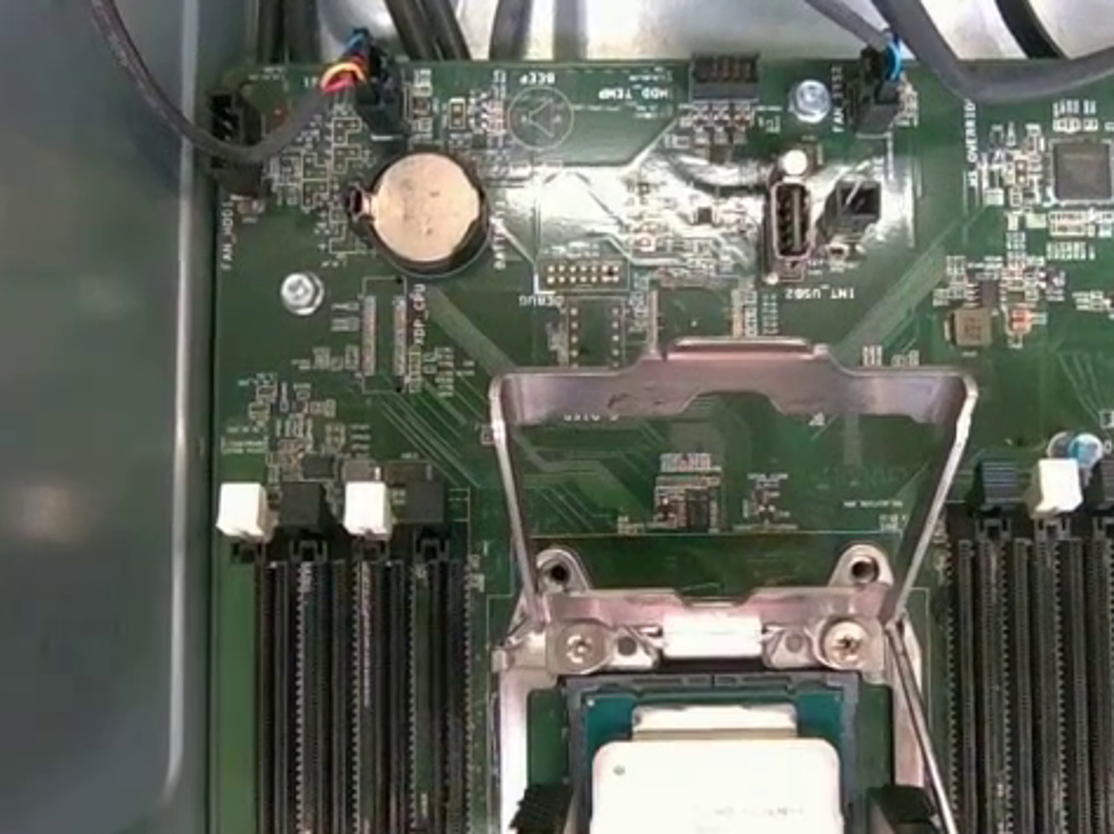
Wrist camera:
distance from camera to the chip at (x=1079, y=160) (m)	0.175
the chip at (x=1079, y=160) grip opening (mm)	12
